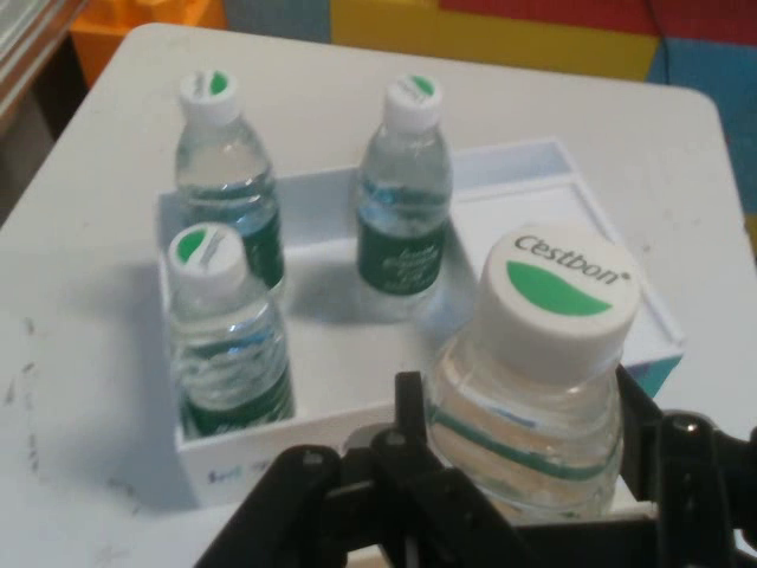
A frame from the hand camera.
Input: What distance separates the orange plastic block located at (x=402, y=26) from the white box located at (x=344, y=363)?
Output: Roughly 65.4 centimeters.
